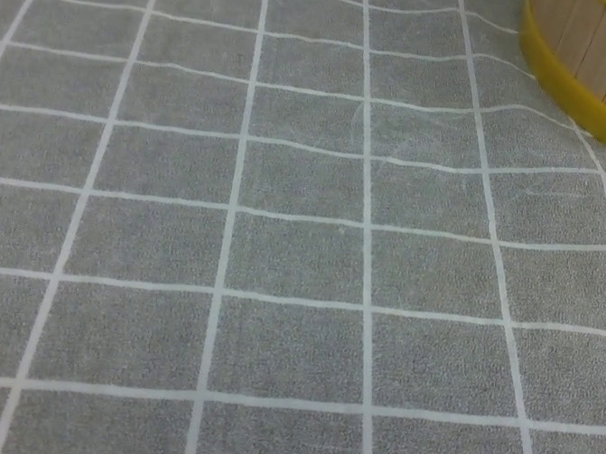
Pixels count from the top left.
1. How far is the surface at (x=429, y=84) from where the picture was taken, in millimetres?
365 millimetres.
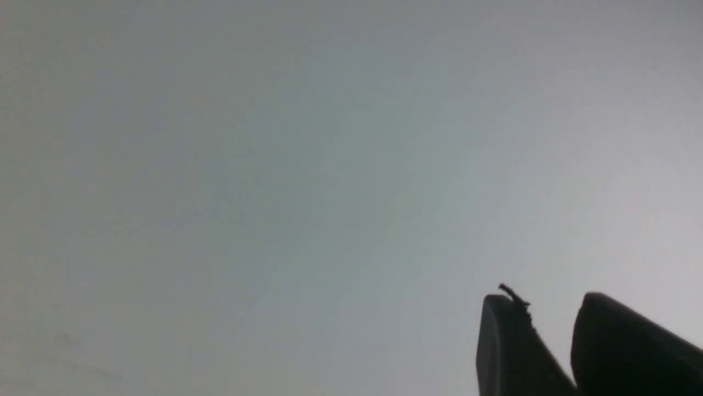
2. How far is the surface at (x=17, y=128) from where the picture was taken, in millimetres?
551 millimetres.
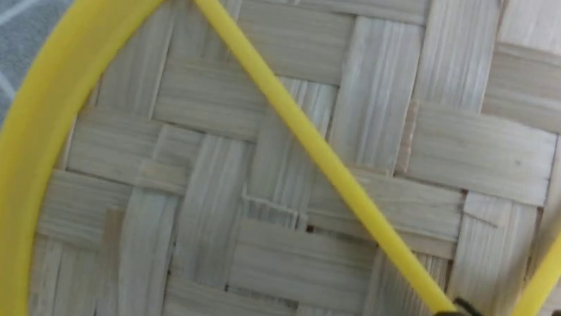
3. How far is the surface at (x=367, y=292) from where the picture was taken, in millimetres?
135 millimetres.
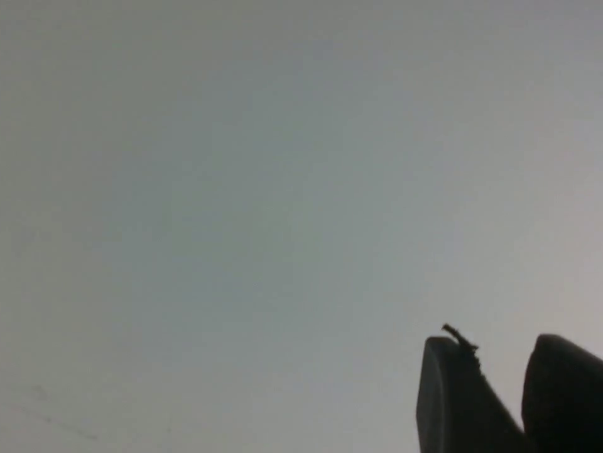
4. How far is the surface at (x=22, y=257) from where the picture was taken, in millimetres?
522 millimetres.
